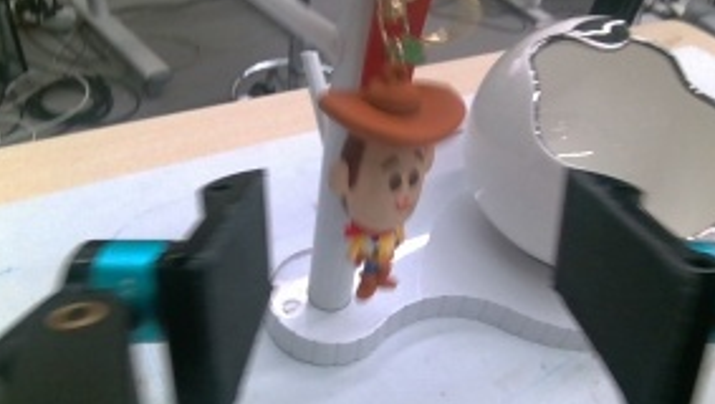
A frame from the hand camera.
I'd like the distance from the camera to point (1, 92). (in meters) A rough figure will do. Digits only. 1.35
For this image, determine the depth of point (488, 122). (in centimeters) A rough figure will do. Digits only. 26
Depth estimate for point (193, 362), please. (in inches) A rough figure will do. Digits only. 3
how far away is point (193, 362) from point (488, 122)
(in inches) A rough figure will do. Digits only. 8
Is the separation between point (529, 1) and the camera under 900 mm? No
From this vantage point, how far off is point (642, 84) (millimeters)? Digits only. 299
